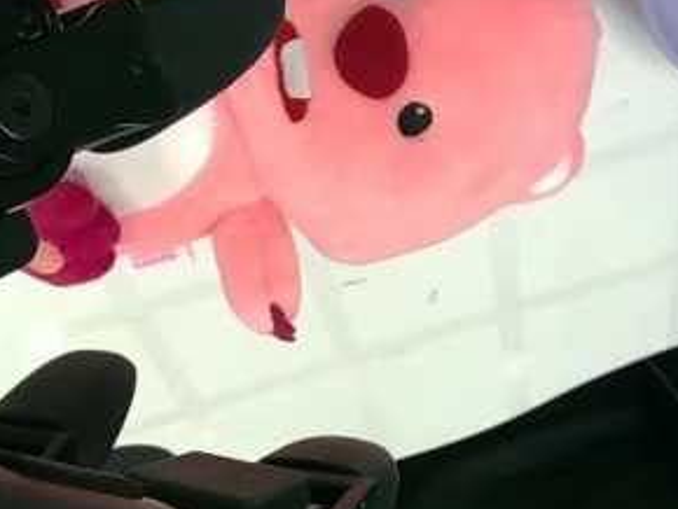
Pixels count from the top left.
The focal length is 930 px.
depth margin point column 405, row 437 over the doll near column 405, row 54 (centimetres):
30.7
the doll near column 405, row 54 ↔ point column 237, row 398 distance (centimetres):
28.0
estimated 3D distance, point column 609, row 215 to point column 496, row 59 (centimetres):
21.8
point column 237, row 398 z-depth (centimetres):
49.0
